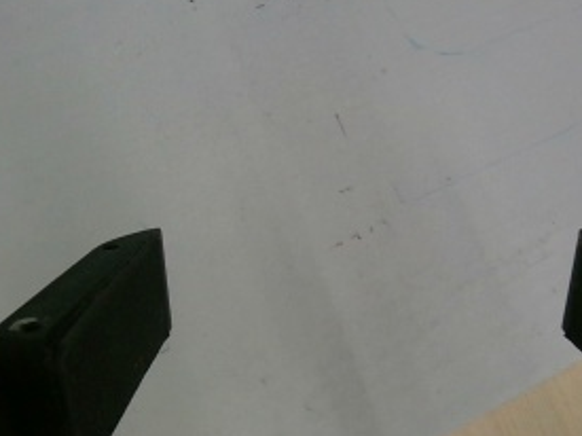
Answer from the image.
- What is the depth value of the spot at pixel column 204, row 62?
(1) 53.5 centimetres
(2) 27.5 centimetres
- 2
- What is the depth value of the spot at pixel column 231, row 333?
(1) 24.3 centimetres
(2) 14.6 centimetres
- 1
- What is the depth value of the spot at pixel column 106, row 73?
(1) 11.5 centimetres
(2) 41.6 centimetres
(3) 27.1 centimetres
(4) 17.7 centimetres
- 3
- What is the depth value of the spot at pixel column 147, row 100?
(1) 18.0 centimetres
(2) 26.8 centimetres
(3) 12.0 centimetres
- 2
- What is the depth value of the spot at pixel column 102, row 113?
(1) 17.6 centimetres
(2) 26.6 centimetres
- 2
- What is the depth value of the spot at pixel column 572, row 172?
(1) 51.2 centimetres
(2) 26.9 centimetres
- 2
